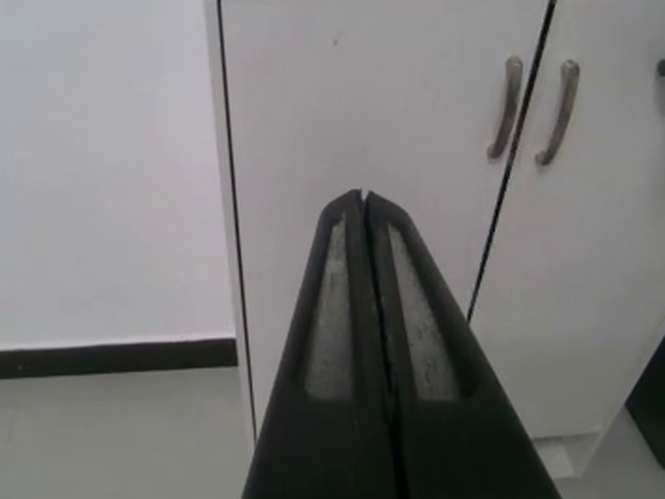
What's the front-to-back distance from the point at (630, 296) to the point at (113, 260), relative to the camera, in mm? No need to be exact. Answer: Approximately 254 millimetres.
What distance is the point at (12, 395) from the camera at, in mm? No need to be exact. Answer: Approximately 1159 millimetres.
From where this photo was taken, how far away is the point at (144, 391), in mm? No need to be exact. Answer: Approximately 1181 millimetres.
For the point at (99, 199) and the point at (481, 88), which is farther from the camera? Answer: The point at (99, 199).
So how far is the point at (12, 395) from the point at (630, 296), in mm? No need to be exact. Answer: Approximately 1094 millimetres.
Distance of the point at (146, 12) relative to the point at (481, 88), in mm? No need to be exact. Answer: Approximately 462 millimetres.
